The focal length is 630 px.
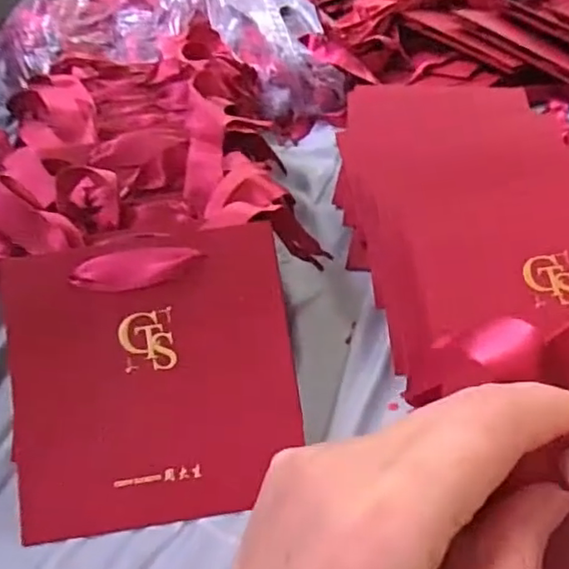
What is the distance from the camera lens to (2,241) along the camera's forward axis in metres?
0.330

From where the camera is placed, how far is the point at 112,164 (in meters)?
0.431

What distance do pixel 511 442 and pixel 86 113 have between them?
0.397m

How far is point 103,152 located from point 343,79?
25.9cm

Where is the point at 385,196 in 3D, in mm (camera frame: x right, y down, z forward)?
(63, -55, 394)

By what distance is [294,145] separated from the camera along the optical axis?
57.6 centimetres

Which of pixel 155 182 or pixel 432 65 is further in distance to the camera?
pixel 432 65

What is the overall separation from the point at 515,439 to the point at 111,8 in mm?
678

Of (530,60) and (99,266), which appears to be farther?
(530,60)

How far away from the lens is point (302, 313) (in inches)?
15.83

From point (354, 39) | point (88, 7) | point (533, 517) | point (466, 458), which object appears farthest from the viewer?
point (88, 7)

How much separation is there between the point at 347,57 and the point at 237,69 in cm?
13.0

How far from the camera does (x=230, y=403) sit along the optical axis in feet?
1.032

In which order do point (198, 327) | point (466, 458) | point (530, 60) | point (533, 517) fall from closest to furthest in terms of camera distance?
1. point (466, 458)
2. point (533, 517)
3. point (198, 327)
4. point (530, 60)

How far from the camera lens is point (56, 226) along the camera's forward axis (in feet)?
1.070

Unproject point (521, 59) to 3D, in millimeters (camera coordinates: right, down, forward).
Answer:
(210, -200, 559)

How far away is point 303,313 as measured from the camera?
40.2cm

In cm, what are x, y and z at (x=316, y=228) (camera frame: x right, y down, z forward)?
(2.3, -4.1, 46.1)

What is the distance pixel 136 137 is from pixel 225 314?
0.625 feet

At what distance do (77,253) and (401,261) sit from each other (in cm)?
17.7

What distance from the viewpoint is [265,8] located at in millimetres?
605

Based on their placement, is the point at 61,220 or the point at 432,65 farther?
the point at 432,65

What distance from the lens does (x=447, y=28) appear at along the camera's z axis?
59.7cm
